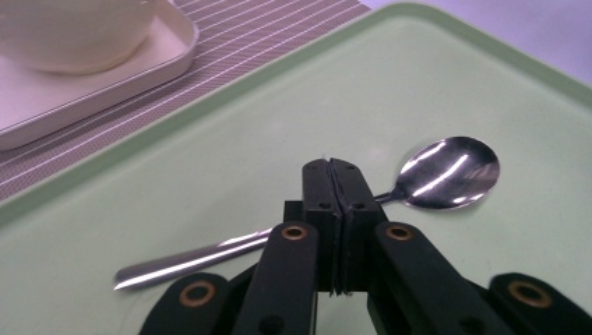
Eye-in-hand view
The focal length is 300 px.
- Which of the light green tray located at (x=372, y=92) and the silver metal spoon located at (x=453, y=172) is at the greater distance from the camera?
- the light green tray
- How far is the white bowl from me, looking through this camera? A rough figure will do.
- 0.15 m
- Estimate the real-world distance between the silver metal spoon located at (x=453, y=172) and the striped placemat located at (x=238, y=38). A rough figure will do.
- 0.17 m
